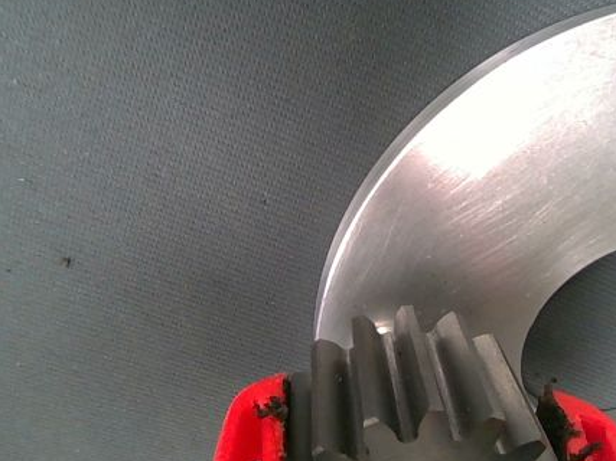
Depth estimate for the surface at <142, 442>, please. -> 13.3 centimetres
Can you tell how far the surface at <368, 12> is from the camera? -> 9.5 centimetres
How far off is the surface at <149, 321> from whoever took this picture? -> 11.9 centimetres
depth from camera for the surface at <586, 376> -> 12.5 centimetres
